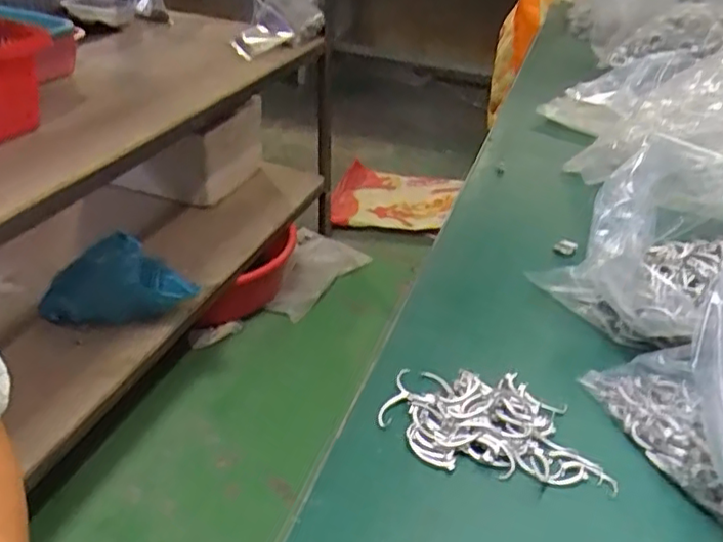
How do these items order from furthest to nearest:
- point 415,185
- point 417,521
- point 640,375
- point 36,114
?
point 415,185, point 36,114, point 640,375, point 417,521

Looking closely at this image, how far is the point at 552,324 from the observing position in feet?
1.622

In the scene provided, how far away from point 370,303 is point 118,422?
2.062 ft

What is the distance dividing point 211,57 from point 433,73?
1064 mm

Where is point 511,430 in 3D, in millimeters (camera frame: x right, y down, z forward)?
(89, 94, 393)

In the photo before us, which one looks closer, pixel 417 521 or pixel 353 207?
pixel 417 521

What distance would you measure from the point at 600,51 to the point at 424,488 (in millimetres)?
741

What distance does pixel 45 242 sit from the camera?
1601 mm

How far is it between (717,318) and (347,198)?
67.14 inches

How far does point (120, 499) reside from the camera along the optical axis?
116.8 centimetres

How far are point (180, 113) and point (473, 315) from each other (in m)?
1.257

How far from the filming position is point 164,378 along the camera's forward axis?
1.439 metres

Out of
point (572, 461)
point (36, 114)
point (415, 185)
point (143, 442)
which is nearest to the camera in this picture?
point (572, 461)

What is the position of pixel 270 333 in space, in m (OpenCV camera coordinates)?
(-0.211, 0.147, 1.545)

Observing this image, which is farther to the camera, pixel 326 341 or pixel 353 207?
pixel 353 207

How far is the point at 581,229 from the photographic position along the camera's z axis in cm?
57.1

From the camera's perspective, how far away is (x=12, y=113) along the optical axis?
3.461 feet

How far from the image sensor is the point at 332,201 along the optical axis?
2.004m

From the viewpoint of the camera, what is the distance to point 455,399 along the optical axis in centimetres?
40.9

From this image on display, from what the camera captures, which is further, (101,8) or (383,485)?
(101,8)

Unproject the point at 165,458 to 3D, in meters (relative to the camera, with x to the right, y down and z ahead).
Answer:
(-0.362, 0.347, 1.224)

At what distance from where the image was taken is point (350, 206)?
200.9 cm

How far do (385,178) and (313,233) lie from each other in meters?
0.345
